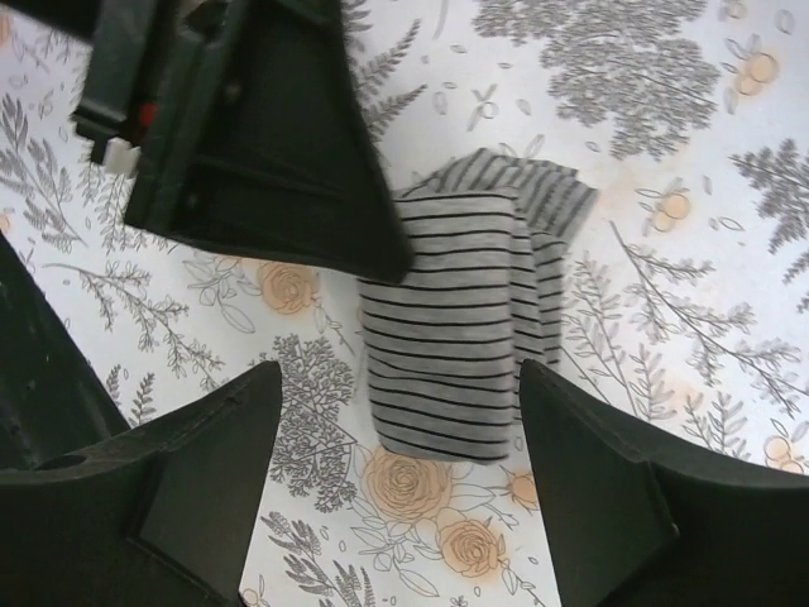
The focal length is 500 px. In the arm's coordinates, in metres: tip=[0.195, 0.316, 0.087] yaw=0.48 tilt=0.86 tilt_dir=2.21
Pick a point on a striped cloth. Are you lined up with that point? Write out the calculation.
Striped cloth: at (450, 334)
Going straight down, the gripper lands at: (415, 361)
Gap right in the image ≈ 0.013 m
Gap up in the image ≈ 0.010 m
Image right, in the arm's axes = (cos(yaw), sin(yaw)) = (cos(0.48), sin(0.48)) = (0.887, 0.462)
Image up, in the arm's axes = (-sin(yaw), cos(yaw)) = (-0.462, 0.887)
Move = gap right × image right + gap up × image up = 0.013 × (0.887, 0.462) + 0.010 × (-0.462, 0.887) = (0.007, 0.015) m
Target = tip + move = (0.195, 0.316) + (0.007, 0.015) = (0.202, 0.331) m
Length of the move = √(0.007² + 0.015²) = 0.017 m
Lined up (within 0.02 m)? 0.017 < 0.02, so yes
